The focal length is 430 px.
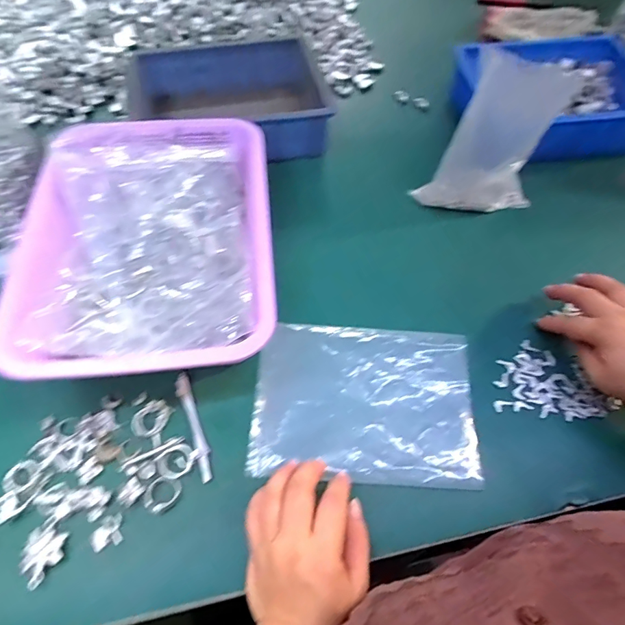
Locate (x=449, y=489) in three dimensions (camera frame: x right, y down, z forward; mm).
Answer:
(115, 149, 360)

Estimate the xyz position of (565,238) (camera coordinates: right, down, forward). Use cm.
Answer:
(43.3, -12.7, 73.1)

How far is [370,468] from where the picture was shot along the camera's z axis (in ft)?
1.21

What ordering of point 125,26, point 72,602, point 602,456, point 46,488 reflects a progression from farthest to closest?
1. point 125,26
2. point 602,456
3. point 46,488
4. point 72,602

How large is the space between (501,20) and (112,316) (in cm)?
70.2

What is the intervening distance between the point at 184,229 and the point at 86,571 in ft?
1.00

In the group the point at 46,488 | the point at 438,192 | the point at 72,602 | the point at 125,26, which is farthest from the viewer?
the point at 125,26

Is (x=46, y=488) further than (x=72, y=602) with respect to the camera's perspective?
Yes

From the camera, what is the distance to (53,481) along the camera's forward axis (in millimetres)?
353

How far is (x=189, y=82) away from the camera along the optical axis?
608 millimetres

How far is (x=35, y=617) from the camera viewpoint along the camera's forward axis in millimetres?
306

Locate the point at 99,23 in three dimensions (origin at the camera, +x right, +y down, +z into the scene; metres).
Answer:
(-0.307, -0.415, 0.615)

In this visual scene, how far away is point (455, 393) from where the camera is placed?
398 mm

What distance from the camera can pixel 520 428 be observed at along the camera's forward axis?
39.3 centimetres

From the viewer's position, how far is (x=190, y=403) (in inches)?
15.32

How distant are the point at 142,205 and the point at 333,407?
11.19 inches

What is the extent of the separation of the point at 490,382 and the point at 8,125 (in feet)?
1.89

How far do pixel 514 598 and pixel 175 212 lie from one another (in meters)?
0.42

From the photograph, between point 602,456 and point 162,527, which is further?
point 602,456

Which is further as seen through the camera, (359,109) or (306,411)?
(359,109)

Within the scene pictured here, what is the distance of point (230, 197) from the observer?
18.83 inches

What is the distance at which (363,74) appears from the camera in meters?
0.64

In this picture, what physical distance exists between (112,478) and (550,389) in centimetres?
40.3
